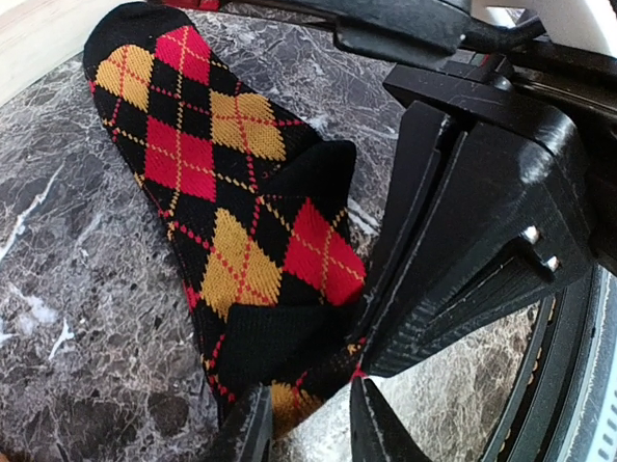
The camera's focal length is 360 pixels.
Prompt: How far must the jaws travel forward to reach the level of the argyle sock at <245, 187>? Roughly is fine. Answer in a sentence.
Response: Along the tool axis, the argyle sock at <245, 187> sits beyond the tool tip by 8 cm.

Prompt: For alignment with the argyle sock at <245, 187>, what lateral step should the arm take? Roughly is fine. Answer in a sentence.
Response: In the left-right direction, the argyle sock at <245, 187> is displaced from the claw by 3 cm left.

